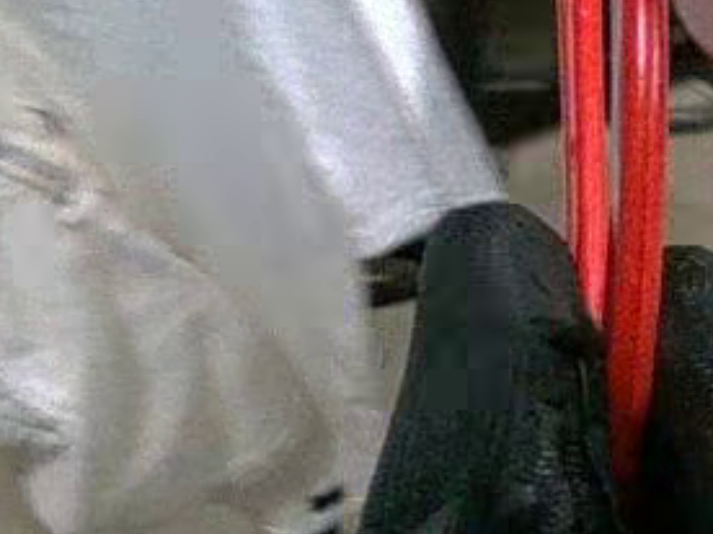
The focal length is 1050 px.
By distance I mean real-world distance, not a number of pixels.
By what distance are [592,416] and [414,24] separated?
1.379ft

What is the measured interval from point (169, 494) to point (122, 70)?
23.5cm

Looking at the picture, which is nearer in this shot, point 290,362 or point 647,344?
point 647,344

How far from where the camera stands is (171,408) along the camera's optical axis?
0.557 metres

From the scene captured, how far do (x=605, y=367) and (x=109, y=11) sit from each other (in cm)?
46.8

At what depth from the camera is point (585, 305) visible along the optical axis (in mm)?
75

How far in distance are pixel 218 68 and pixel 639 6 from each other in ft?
1.481

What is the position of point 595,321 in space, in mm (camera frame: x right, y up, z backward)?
(17, -4, -74)

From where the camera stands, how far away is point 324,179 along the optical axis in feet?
1.677

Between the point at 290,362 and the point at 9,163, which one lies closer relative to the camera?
the point at 9,163

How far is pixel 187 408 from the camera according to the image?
56.7 cm

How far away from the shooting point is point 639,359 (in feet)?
0.226

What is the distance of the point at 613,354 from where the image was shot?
70 millimetres

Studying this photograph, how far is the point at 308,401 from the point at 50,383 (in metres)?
0.185

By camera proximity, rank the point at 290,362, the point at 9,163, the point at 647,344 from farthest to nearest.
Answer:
the point at 290,362 → the point at 9,163 → the point at 647,344

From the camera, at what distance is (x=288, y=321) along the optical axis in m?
0.585

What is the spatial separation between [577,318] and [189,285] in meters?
0.489

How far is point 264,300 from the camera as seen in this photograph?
577 millimetres

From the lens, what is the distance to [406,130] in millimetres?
482

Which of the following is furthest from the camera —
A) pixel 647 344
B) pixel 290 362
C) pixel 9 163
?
pixel 290 362

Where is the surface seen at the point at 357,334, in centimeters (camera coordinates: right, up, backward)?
(0.2, -3.7, -59.7)

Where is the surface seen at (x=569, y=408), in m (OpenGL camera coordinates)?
(0.013, -0.009, -0.063)
